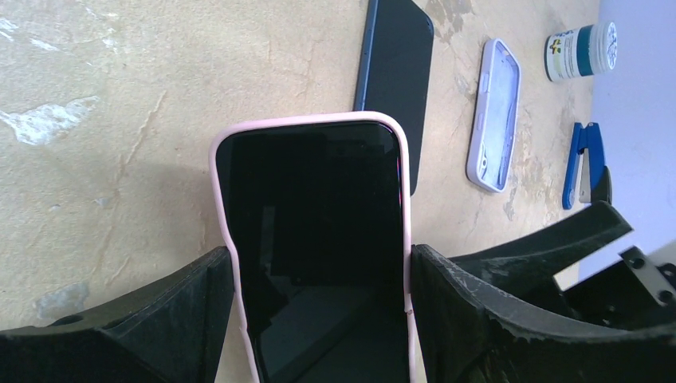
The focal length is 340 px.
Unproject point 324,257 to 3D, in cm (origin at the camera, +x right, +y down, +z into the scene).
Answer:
(-0.7, 2.5, 14.0)

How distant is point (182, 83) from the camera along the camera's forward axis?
15.6cm

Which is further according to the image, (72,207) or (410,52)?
(410,52)

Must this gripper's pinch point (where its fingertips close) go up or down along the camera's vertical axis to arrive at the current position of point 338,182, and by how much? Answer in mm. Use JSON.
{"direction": "up", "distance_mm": 30}

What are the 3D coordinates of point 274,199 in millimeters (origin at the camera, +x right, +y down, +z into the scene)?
(-27, 2, 133)

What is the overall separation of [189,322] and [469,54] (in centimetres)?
33.7

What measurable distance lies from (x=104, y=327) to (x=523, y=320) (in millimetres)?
81

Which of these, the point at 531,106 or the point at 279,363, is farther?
the point at 531,106

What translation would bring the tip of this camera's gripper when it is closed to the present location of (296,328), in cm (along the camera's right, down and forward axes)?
(-1.2, 3.3, 0.1)

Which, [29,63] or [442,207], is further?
[442,207]

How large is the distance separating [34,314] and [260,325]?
0.082m

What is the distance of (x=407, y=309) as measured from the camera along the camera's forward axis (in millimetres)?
145

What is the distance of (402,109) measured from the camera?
252 millimetres

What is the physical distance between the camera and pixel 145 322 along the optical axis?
7.5 centimetres

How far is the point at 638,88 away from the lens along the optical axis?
2.077ft

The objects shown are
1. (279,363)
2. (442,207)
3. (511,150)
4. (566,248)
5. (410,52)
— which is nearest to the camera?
(279,363)

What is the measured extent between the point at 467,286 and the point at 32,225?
0.497ft

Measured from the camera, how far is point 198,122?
0.162m

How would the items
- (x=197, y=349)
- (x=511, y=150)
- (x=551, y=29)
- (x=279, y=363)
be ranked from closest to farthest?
1. (x=197, y=349)
2. (x=279, y=363)
3. (x=511, y=150)
4. (x=551, y=29)

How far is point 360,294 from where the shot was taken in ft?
0.470

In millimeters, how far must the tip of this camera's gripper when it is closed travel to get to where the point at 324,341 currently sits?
40

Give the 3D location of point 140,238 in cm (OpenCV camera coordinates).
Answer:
(-8.8, 1.9, 14.8)

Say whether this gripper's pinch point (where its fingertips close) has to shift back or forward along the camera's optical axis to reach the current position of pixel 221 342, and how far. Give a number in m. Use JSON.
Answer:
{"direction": "back", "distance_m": 0.027}

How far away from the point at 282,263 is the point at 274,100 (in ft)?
0.311

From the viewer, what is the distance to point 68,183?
0.130m

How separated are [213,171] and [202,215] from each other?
0.150 ft

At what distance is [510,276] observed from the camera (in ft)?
0.640
